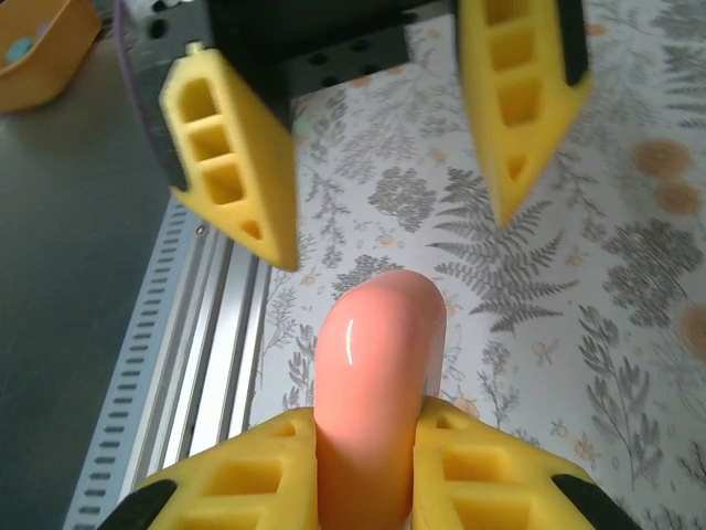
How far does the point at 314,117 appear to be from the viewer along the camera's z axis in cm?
46.5

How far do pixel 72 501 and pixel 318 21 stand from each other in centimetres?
36.2

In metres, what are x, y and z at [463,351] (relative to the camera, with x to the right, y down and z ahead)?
(0.074, 0.060, 0.297)

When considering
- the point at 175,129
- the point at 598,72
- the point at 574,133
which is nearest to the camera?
the point at 175,129

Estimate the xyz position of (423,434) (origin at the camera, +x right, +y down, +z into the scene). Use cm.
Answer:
(1.2, 3.1, 7.7)

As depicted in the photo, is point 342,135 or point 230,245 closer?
point 230,245

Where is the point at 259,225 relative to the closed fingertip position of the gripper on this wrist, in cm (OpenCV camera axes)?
(-2.8, -4.6, 2.7)

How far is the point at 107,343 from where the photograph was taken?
14.86 inches

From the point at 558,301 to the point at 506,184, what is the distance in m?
0.221

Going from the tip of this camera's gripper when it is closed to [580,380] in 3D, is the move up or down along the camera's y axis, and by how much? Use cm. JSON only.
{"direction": "down", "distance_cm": 3.7}

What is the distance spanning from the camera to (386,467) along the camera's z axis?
0.253 feet

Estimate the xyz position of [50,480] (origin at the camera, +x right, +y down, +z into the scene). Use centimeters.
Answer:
(-23.4, 16.5, 32.5)

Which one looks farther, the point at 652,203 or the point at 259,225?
the point at 652,203

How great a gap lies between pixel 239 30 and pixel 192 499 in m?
0.127

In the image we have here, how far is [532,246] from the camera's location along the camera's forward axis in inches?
12.73

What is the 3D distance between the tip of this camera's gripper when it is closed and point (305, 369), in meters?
0.233

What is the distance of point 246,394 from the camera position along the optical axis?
0.321 m

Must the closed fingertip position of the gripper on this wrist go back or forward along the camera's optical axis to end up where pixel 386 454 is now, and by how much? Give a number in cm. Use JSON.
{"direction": "back", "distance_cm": 1.7}

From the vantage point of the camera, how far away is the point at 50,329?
0.403 meters

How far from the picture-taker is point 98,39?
700mm

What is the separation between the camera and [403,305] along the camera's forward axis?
0.080 meters

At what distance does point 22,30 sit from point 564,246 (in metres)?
0.920

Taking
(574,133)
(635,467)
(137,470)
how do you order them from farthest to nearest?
(574,133) > (137,470) > (635,467)

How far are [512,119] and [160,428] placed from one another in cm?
32.6

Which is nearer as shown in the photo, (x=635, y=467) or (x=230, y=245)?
(x=635, y=467)

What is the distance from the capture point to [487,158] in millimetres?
115

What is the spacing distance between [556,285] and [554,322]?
29mm
